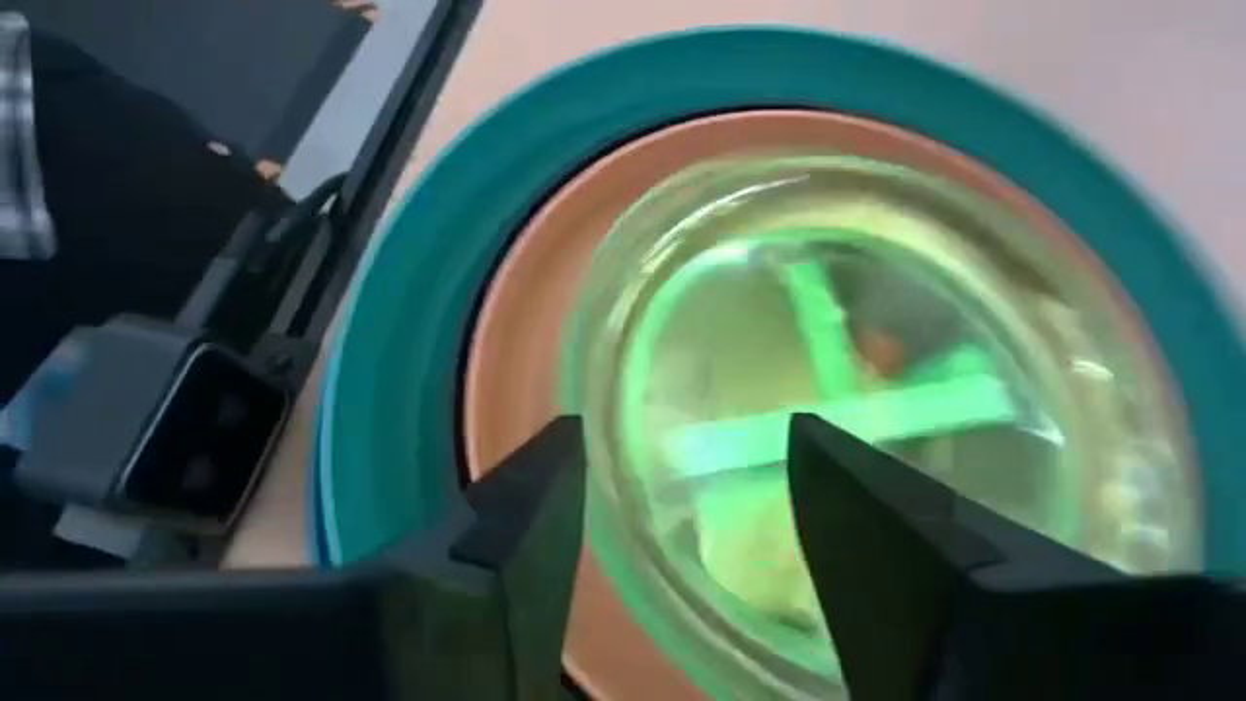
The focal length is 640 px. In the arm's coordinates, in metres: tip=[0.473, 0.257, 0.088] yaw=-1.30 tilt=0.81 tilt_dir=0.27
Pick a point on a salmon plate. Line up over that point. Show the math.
Salmon plate: pixel (511, 333)
Where the gripper would land: (676, 502)
Gap right in the picture ≈ -0.037 m
Gap up in the picture ≈ 0.035 m
Picture right, in the arm's axes = (cos(yaw), sin(yaw)) = (cos(-1.30), sin(-1.30)) = (0.267, -0.964)
Picture up, in the arm's axes = (-sin(yaw), cos(yaw)) = (0.964, 0.267)
Move = gap right · picture right + gap up · picture up = -0.037 · (0.267, -0.964) + 0.035 · (0.964, 0.267) = (0.024, 0.045) m
New position = tip + move = (0.473, 0.257) + (0.024, 0.045) = (0.497, 0.302) m
Distance to move = √(0.024² + 0.045²) = 0.051 m
Already lined up (within 0.02 m)? 0.051 ≥ 0.02, so no
